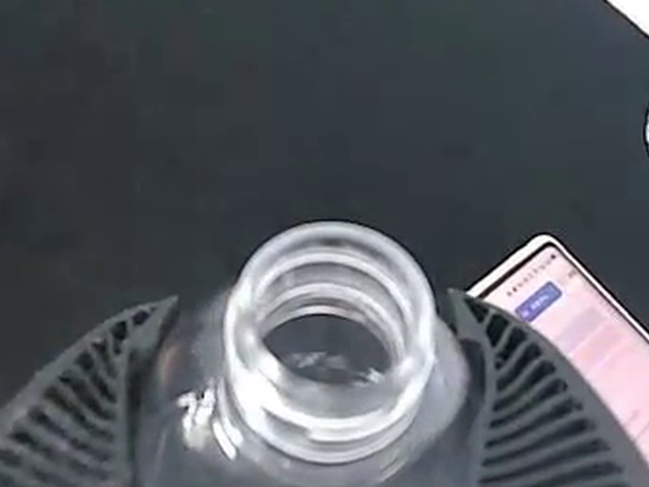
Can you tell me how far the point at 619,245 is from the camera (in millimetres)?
402

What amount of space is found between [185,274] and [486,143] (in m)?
0.158

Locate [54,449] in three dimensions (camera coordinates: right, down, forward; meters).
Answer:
(-0.030, 0.023, 0.099)

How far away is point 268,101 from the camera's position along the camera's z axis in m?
0.385

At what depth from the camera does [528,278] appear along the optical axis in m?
0.374

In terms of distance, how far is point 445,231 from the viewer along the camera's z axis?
0.381m

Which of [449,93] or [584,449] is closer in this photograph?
[584,449]

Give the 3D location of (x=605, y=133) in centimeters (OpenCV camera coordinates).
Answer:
(13.8, -5.4, 43.0)

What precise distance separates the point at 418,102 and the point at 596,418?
318 mm

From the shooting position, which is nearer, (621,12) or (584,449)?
(584,449)

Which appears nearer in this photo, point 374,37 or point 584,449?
point 584,449

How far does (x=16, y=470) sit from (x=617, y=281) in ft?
1.111

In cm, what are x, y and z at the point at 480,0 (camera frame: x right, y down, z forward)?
(8.1, -12.6, 44.7)

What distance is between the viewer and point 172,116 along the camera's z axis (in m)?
0.368

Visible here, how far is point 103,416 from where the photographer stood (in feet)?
0.342

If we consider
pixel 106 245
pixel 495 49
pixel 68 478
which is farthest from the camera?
pixel 495 49

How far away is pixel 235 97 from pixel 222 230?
2.59 inches

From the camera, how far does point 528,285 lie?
373 mm

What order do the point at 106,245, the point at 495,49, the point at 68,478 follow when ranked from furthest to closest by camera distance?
the point at 495,49, the point at 106,245, the point at 68,478

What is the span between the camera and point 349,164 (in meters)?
0.382

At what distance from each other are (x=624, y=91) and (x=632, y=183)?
0.057 m

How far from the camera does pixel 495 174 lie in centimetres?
40.1

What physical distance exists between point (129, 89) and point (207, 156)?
0.148 feet
